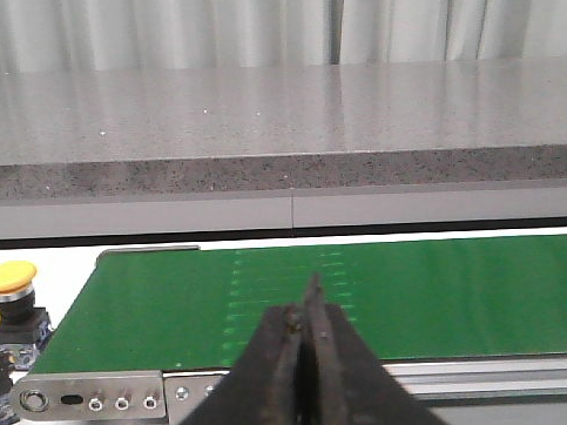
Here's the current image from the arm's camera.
Relative to the camera, the green belt at (414, 289) sits at a depth of 38.4 cm.
The spot at pixel (562, 245) has a depth from the camera of 43.4 cm.
The z-distance from the camera to the spot at pixel (102, 39) is 101.1 cm.
The depth of the spot at pixel (7, 164) is 58.9 cm.
Along the camera's viewing axis, the spot at pixel (565, 301) is 36.0 cm out.
